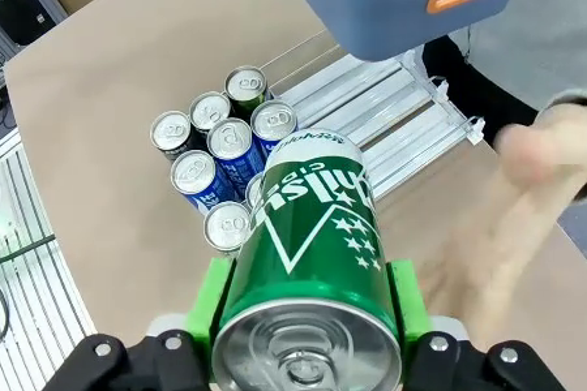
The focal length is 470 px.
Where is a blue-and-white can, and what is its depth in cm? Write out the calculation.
Location: (231, 144)
Opposite edges: (221, 166), (255, 144)
Size in pixels = sqrt((255 - 221)^2 + (166 - 144)^2) = 40 px
Actual size: about 4.4 cm
Depth = focal length * actual size / size in pixels = 470 * 4.4 / 40 = 51.7 cm
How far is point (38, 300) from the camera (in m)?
0.735
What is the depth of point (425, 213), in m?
0.595
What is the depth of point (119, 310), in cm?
58.3
